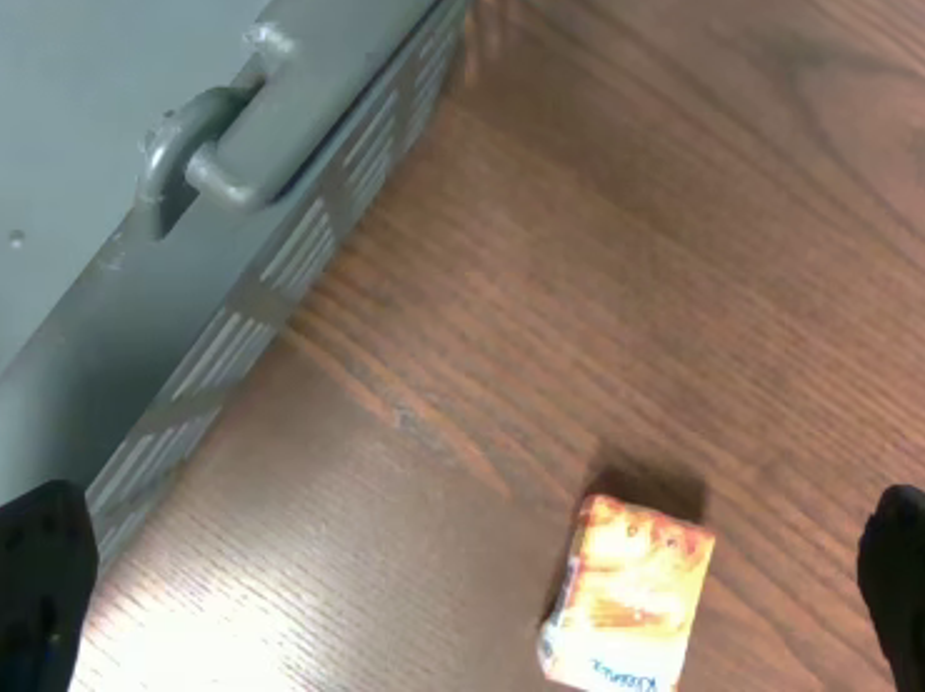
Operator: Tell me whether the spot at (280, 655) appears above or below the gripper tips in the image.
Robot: In the image, the spot at (280, 655) is below the gripper tips.
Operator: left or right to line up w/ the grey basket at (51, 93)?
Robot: It's left for the grey basket at (51, 93).
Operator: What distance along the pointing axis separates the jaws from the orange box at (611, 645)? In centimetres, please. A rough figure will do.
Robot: Something like 15 cm.
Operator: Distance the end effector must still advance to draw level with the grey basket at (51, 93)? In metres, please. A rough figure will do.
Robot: 0.30 m in the pointing direction.
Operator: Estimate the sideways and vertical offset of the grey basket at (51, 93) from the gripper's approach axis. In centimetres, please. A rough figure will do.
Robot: The gripper should go 20 cm left and 3 cm down.
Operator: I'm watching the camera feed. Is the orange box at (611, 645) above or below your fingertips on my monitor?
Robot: The orange box at (611, 645) appears below the fingertips in the photo.
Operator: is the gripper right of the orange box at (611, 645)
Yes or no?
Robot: No.
